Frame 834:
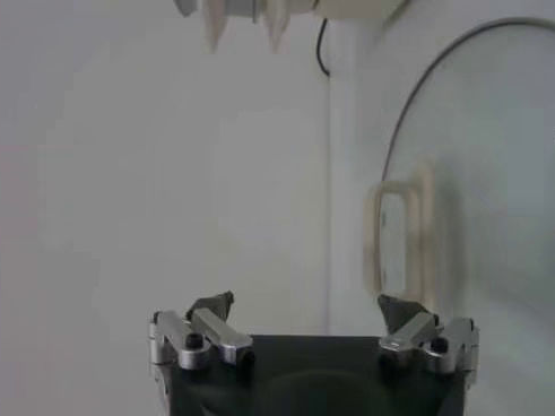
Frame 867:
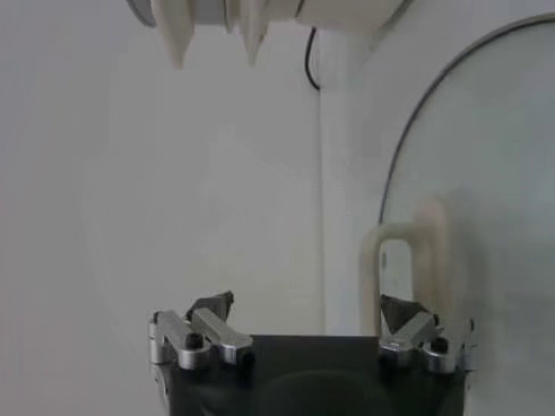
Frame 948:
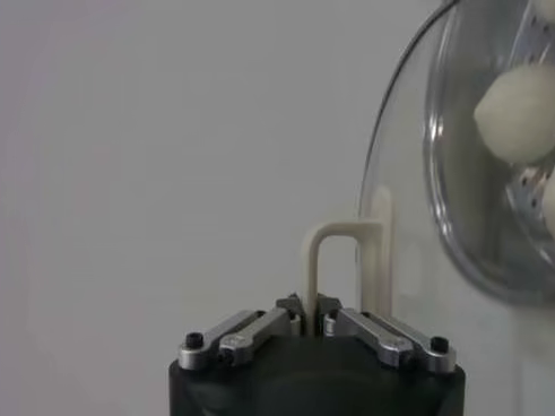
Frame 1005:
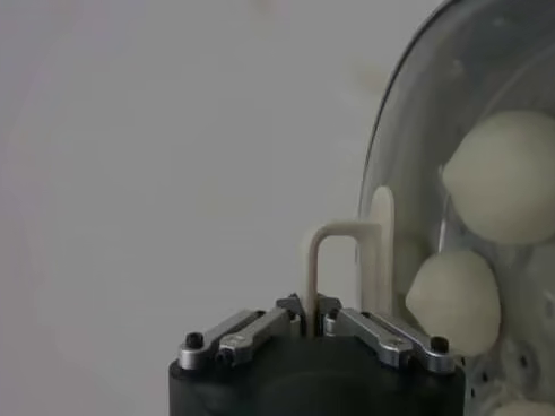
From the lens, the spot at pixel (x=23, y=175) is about 53.2 cm away.
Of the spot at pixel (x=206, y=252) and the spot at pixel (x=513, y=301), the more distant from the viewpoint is the spot at pixel (x=206, y=252).
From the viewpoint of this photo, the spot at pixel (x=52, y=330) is 50.8 cm away.
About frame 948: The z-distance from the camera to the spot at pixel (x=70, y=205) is 56.3 cm.
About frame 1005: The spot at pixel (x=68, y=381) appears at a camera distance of 49.9 cm.
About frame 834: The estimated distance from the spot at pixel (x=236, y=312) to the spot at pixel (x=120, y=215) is 25.2 cm.
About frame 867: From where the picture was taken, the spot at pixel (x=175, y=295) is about 56.4 cm away.
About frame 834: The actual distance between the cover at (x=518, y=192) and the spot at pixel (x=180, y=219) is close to 52.2 cm.
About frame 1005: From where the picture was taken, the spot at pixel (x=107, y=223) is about 52.8 cm away.
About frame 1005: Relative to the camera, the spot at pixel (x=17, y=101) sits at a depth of 54.2 cm.
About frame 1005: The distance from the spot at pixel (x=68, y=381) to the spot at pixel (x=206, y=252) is 24.6 cm.
